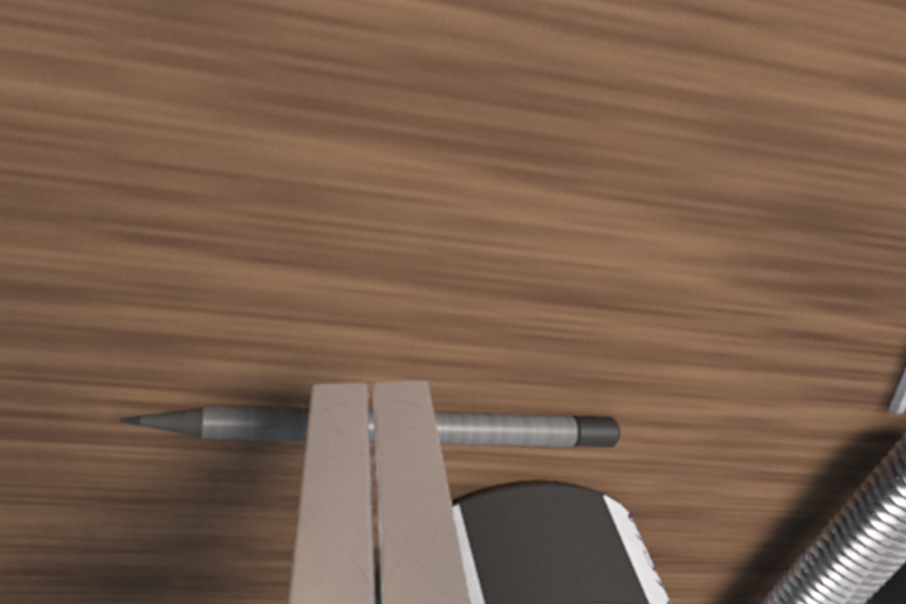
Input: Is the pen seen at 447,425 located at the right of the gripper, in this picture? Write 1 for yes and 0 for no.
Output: 1
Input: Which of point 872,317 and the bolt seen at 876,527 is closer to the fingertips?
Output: Point 872,317
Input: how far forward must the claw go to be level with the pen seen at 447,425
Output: Approximately 3.1 cm
